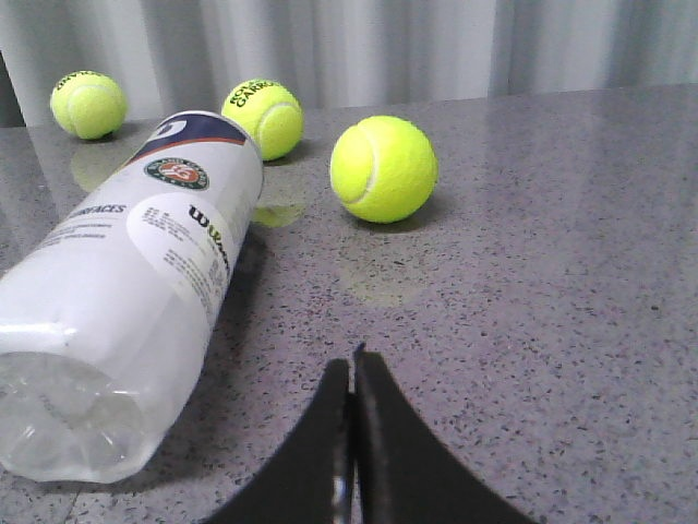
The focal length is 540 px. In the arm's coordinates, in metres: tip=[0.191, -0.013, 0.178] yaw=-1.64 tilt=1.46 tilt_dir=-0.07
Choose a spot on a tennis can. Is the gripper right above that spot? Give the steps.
Tennis can: at (136, 272)
Spot straight below the gripper: below the image
Offset right in the image ≈ -0.073 m
Offset up in the image ≈ 0.066 m
Image right, in the arm's axes = (cos(yaw), sin(yaw)) = (cos(-1.64), sin(-1.64)) = (-0.069, -0.998)
Image up, in the arm's axes = (-sin(yaw), cos(yaw)) = (0.998, -0.069)
Move = offset right × image right + offset up × image up = -0.073 × (-0.069, -0.998) + 0.066 × (0.998, -0.069) = (0.071, 0.068) m
New position = tip + move = (0.191, -0.013) + (0.071, 0.068) = (0.262, 0.055) m
Distance to move = √(0.071² + 0.068²) = 0.098 m
Lined up (within 0.02 m)? 0.098 ≥ 0.02, so no
